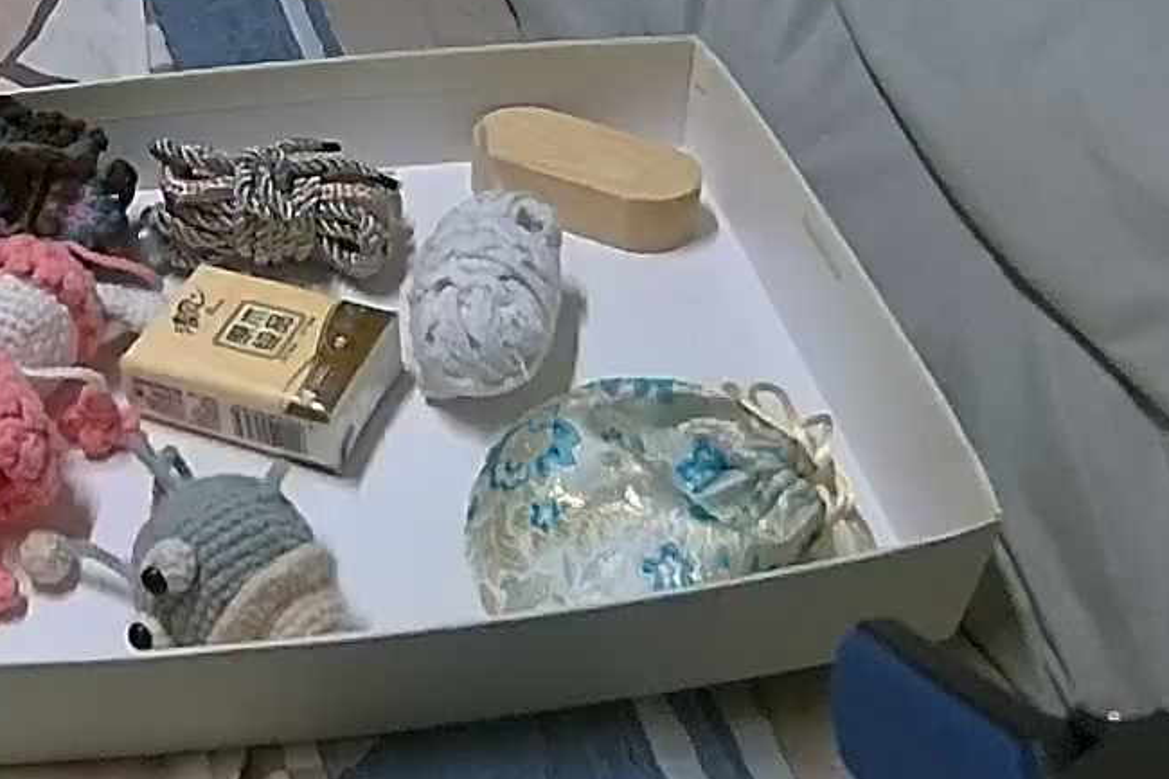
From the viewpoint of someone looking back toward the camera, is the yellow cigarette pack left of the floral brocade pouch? no
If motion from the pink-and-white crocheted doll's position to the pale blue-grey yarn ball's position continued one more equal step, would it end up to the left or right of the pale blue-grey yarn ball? right
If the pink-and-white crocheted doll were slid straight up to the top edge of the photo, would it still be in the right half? no
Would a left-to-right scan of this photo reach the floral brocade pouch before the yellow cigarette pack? no
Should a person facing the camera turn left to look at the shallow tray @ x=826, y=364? yes
